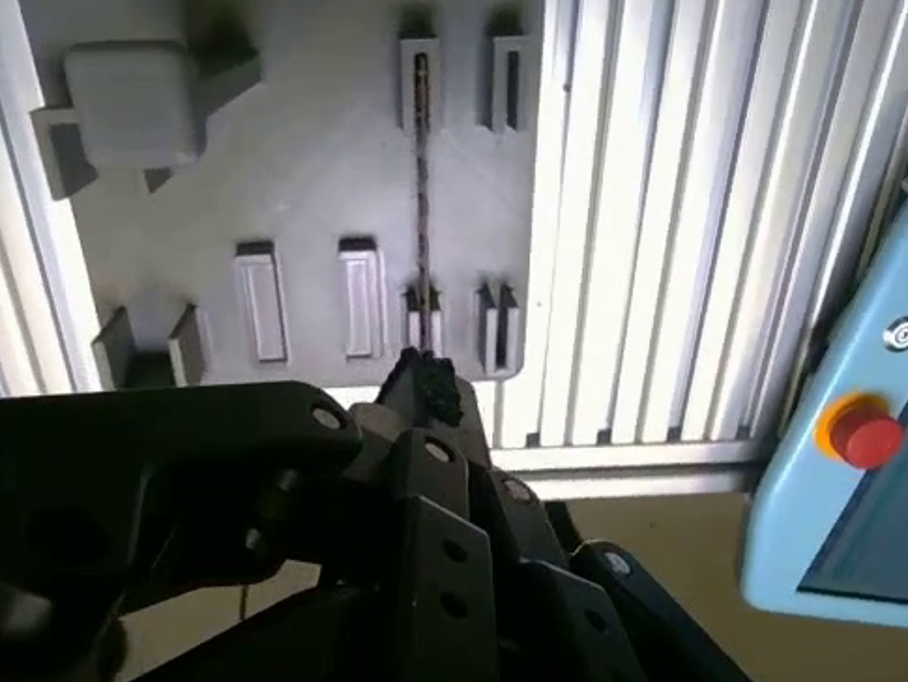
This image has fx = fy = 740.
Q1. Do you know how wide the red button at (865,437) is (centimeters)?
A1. About 3 cm across.

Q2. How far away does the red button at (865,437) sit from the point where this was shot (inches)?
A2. About 14 in from the camera.

